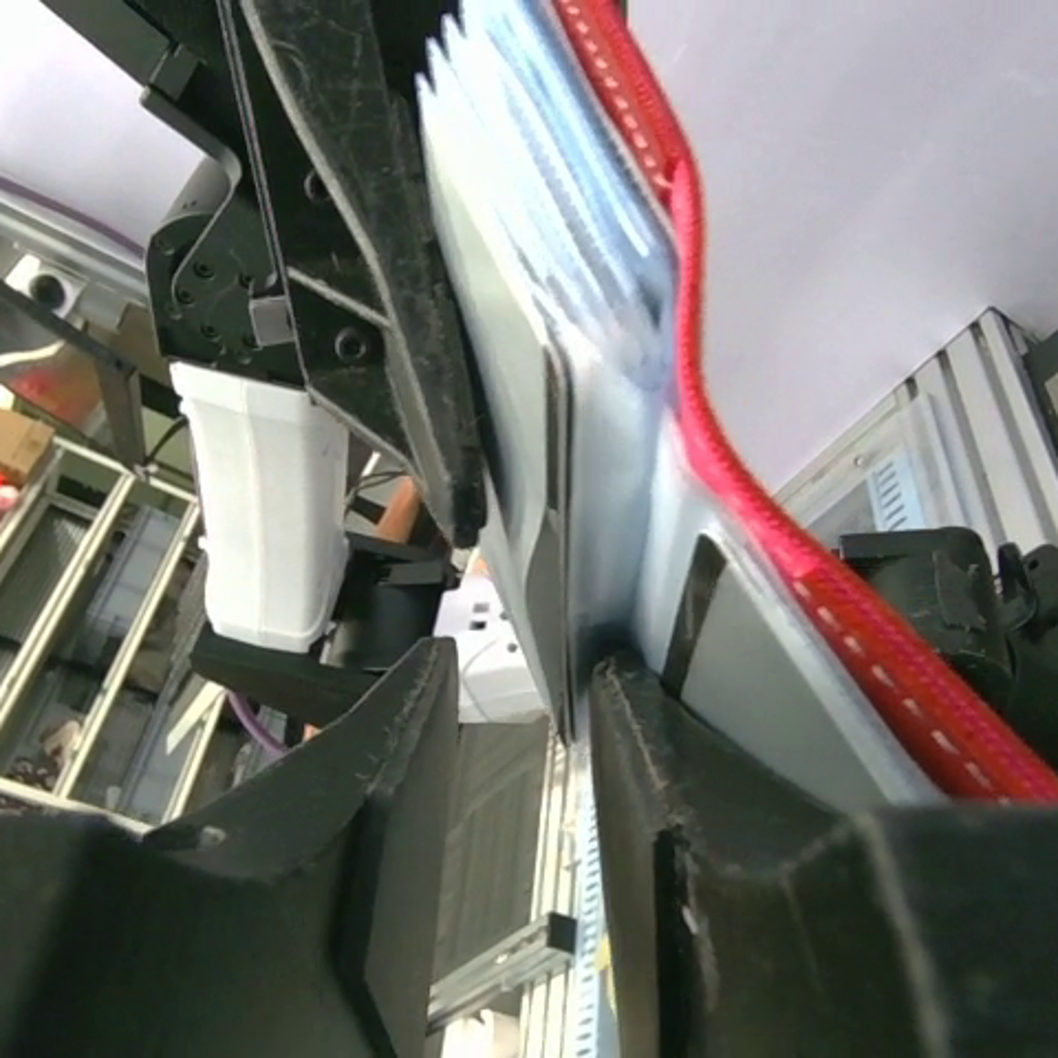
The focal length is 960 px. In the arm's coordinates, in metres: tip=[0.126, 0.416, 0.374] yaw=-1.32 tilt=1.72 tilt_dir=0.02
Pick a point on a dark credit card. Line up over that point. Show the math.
Dark credit card: pixel (560, 474)
Spot straight below the gripper: right of the picture
Error right in the picture ≈ 0.034 m (measured in the arm's xy plane; from this camera angle, the point appears left of the landing spot)
Error up in the picture ≈ -0.008 m
Picture right, in the arm's axes = (cos(yaw), sin(yaw)) = (cos(-1.32), sin(-1.32)) = (0.248, -0.969)
Picture up, in the arm's axes = (-sin(yaw), cos(yaw)) = (0.969, 0.248)
Move = error right * picture right + error up * picture up = 0.034 * (0.248, -0.969) + (-0.008) * (0.969, 0.248) = (0.001, -0.035) m
Goal = tip + move = (0.126, 0.416) + (0.001, -0.035) = (0.127, 0.381) m
Distance to move = sqrt(0.001^2 + (-0.035)^2) = 0.035 m
Already lined up (within 0.02 m)? 0.035 >= 0.02, so no
